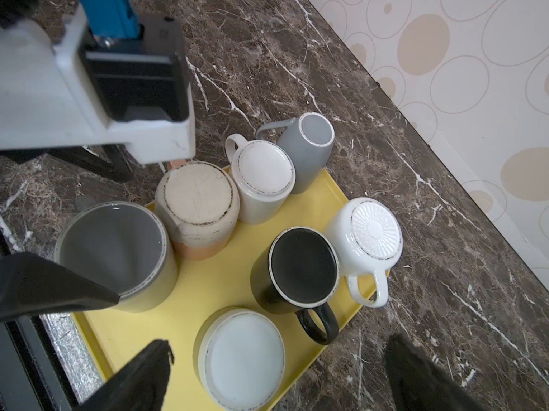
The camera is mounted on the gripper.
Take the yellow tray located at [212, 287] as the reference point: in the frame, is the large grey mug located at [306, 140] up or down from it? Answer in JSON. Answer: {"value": "up"}
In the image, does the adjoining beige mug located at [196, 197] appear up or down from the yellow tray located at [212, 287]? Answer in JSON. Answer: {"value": "up"}
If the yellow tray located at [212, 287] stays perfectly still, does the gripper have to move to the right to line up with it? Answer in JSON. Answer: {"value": false}
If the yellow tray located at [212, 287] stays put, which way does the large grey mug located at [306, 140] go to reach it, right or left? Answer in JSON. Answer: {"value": "left"}
